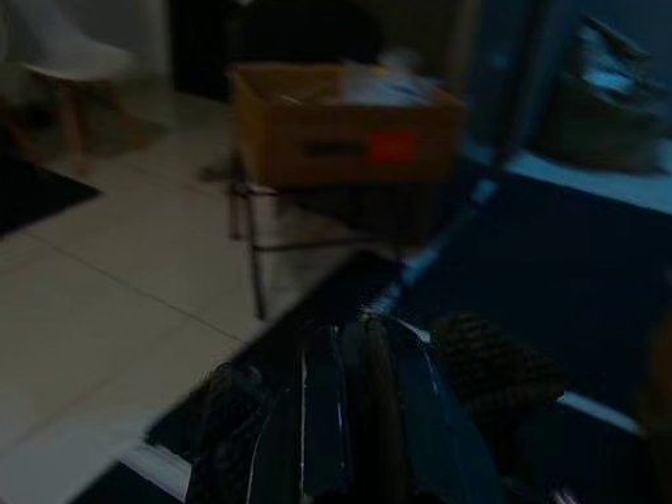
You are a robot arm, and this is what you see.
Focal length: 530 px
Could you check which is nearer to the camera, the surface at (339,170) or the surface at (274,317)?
surface at (339,170)
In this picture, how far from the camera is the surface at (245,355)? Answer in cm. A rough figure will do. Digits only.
120
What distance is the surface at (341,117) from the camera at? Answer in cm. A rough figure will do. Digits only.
103
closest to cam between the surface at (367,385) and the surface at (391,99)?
surface at (367,385)
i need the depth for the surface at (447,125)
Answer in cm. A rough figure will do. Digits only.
111
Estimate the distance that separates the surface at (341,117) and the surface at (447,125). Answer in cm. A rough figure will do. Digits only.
24
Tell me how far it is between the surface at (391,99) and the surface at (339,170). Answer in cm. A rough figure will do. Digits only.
20
